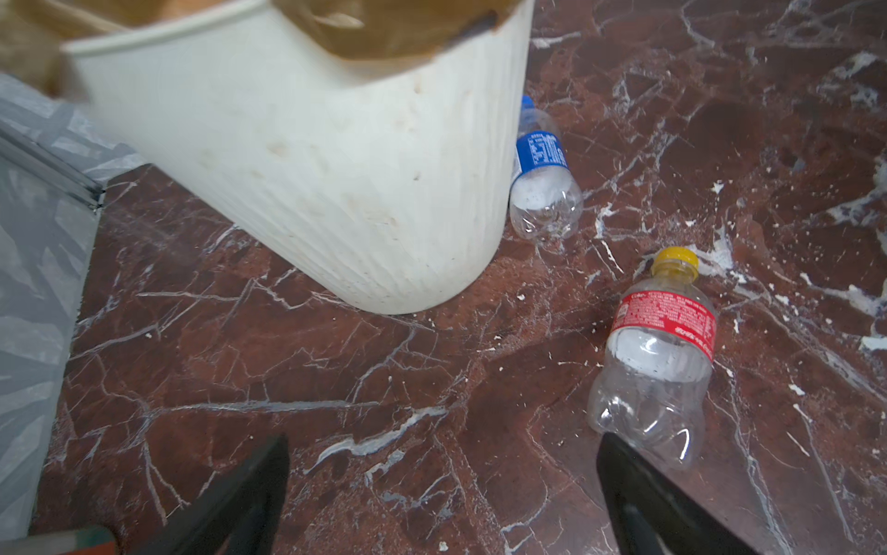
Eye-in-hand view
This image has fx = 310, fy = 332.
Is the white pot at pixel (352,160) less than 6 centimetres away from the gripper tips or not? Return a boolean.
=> false
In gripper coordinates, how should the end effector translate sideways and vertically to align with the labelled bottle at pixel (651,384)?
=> right 12.7 centimetres, then down 5.0 centimetres
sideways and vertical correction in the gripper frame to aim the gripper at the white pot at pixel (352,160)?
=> left 3.5 centimetres, then up 7.0 centimetres
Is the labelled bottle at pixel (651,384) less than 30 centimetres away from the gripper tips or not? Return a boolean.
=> true
